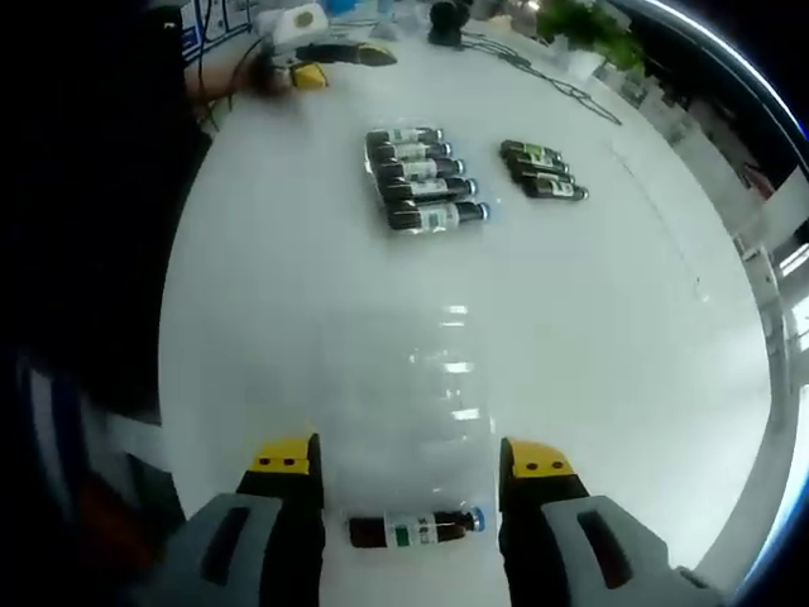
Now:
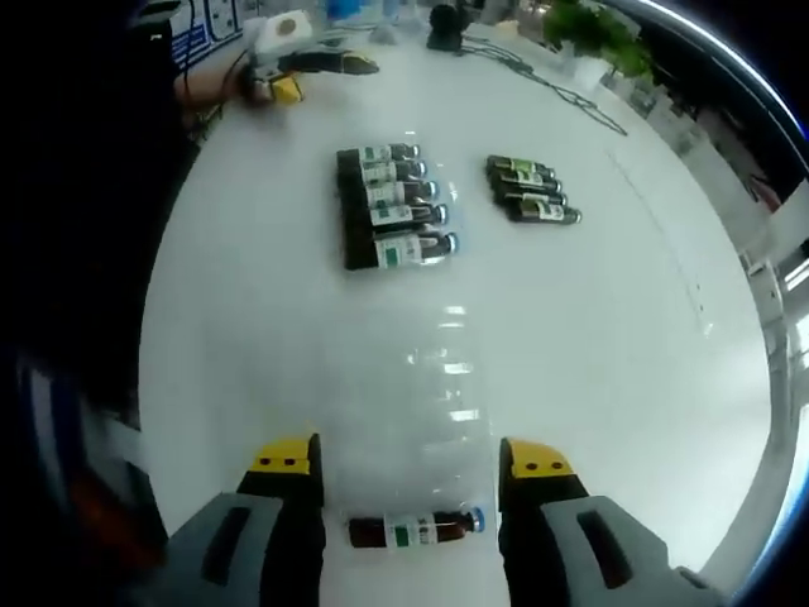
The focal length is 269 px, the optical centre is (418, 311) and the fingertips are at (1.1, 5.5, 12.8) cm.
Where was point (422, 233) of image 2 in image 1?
[458, 202]
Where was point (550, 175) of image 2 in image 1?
[557, 158]
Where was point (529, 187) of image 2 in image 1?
[541, 168]
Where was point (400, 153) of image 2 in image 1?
[425, 136]
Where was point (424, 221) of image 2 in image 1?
[457, 192]
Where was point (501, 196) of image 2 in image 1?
[517, 175]
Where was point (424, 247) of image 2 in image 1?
[461, 213]
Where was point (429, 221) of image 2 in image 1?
[461, 193]
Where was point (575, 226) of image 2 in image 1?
[583, 203]
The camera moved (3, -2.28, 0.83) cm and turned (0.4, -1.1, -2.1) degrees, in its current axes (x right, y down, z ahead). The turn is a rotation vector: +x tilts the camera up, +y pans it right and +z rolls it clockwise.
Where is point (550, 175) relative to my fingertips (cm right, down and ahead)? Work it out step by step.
Same point in image 1: (557, 158)
Lens distortion: too large to triangulate
Estimated depth: about 20.6 cm
Right of the camera: about 12.4 cm
Down from the camera: about -12.8 cm
Offset = (right, down, depth) - fingertips = (12.4, -12.8, 20.6) - (1.1, 5.5, 12.8) = (11.3, -18.3, 7.8) cm
Between the fingers? no
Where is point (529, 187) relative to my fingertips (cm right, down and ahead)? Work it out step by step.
Same point in image 1: (541, 168)
Lens distortion: too large to triangulate
Estimated depth: about 19.4 cm
Right of the camera: about 9.3 cm
Down from the camera: about -10.4 cm
Offset = (right, down, depth) - fingertips = (9.3, -10.4, 19.4) - (1.1, 5.5, 12.8) = (8.2, -15.9, 6.6) cm
Between the fingers? no
